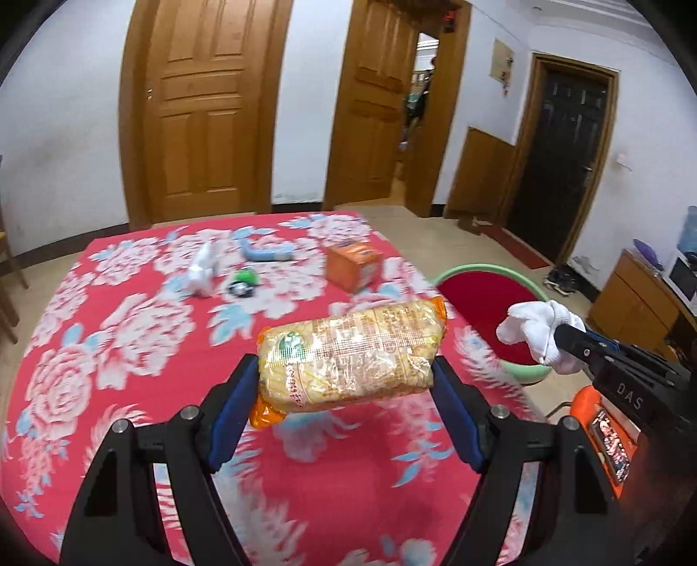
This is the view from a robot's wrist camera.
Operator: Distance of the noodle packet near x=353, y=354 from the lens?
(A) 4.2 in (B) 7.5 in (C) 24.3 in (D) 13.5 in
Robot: (A) 4.2 in
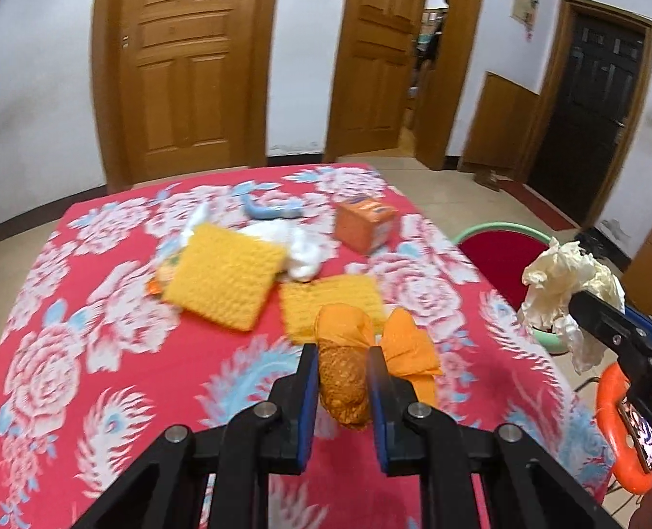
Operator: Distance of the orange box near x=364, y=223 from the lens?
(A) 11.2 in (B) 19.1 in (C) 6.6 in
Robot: (A) 11.2 in
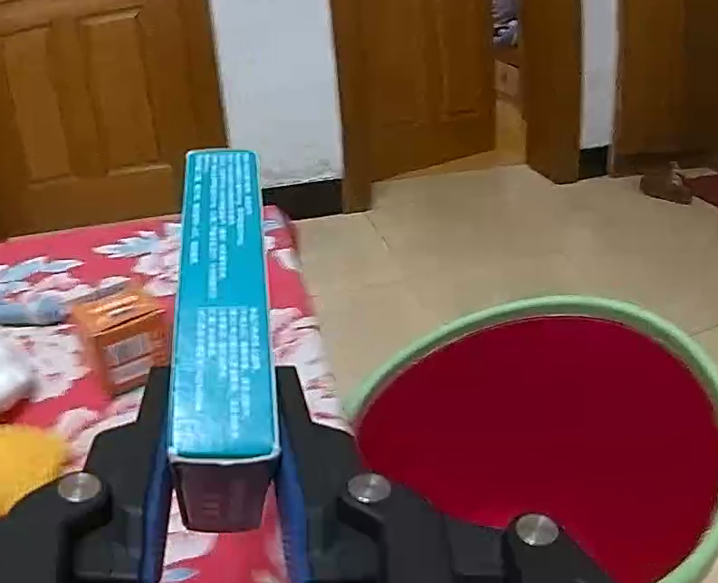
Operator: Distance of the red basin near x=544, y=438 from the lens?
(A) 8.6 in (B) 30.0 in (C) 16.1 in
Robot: (C) 16.1 in
